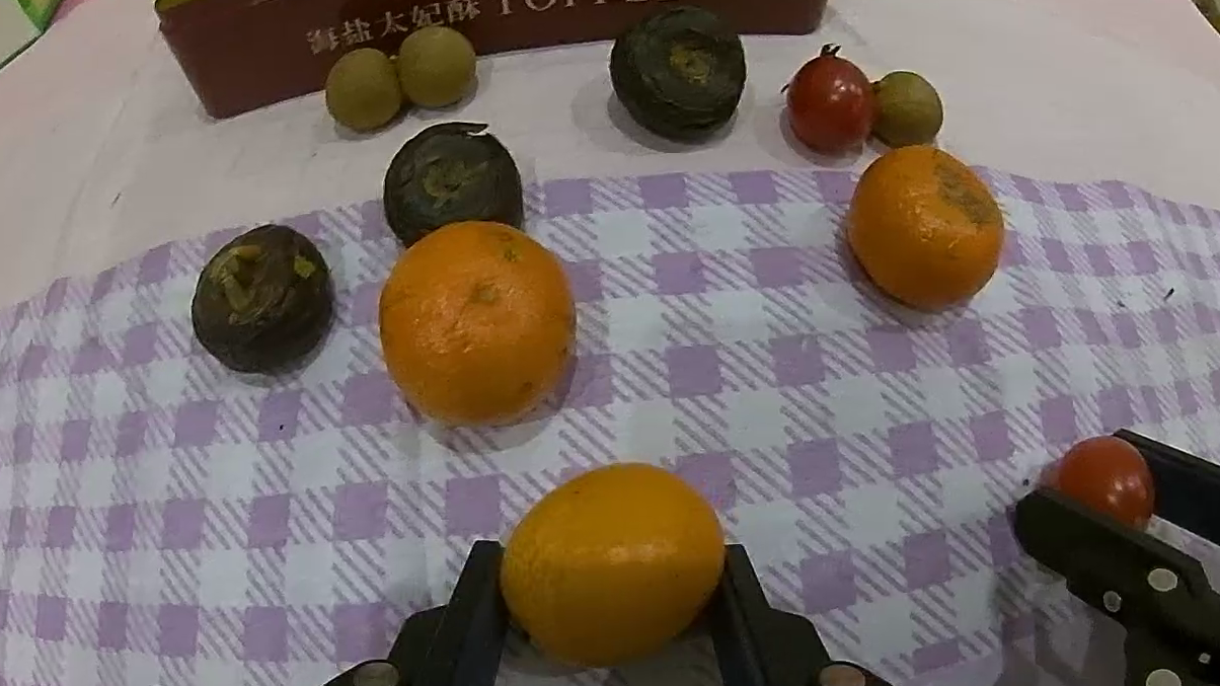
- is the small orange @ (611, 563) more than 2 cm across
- yes
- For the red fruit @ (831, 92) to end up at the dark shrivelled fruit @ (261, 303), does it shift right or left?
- left
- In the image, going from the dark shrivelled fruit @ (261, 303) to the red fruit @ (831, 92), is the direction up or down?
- up
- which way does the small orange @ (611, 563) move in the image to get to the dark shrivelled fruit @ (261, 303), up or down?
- up
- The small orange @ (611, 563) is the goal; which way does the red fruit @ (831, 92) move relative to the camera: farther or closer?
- closer
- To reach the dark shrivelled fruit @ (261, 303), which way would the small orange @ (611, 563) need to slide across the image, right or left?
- left
